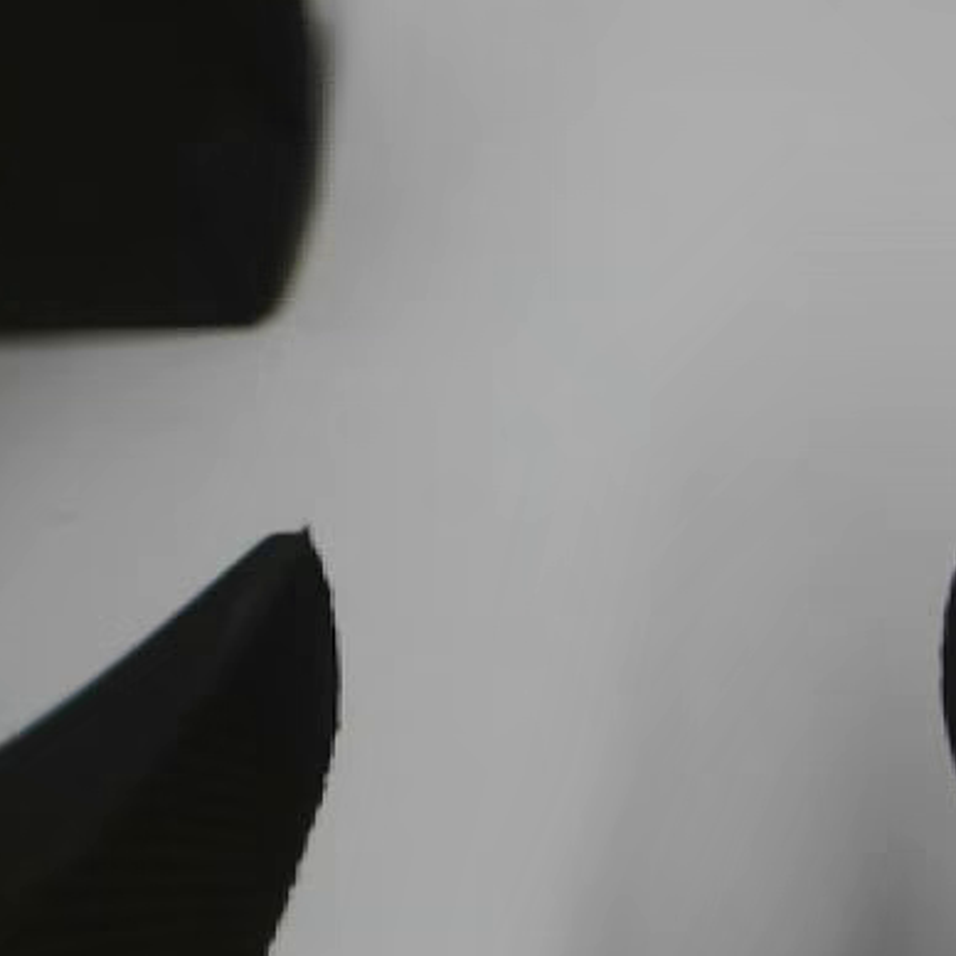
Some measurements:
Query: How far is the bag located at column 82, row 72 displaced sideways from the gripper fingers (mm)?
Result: About 154 millimeters to the left.
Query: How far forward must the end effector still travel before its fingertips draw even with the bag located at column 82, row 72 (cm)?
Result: 25 centimeters more.
